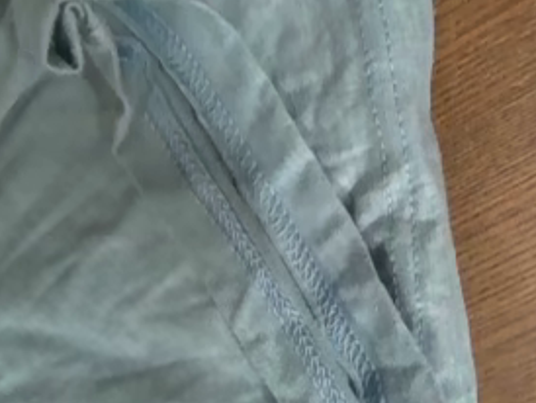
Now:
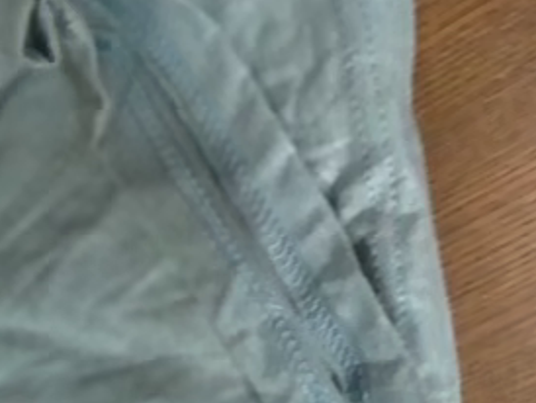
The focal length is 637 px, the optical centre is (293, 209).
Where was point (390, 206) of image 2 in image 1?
[408, 212]
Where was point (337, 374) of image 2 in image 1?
[354, 380]
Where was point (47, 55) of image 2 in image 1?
[71, 62]
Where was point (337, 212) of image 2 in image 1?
[355, 218]
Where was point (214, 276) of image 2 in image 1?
[232, 281]
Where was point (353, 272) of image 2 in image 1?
[370, 278]
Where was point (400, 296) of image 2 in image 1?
[417, 303]
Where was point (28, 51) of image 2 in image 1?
[51, 58]
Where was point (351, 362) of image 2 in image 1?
[367, 368]
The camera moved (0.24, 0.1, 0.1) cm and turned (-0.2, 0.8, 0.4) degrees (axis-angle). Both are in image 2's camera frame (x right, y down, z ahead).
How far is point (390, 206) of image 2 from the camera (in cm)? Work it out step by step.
Match in image 1: (408, 212)
Lens distortion: small
Without the rotation = (408, 212) rotated by (0.2, -0.8, -0.4) degrees = (399, 209)
Disparity in x = 399 - 390 = 9 px, too small to triangulate
Depth: about 16.3 cm
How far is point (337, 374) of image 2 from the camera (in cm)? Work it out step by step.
Match in image 1: (354, 380)
Lens distortion: small
Without the rotation = (354, 380) rotated by (0.2, -0.8, -0.4) degrees = (346, 377)
Disparity in x = 346 - 337 = 9 px, too small to triangulate
Depth: about 17.3 cm
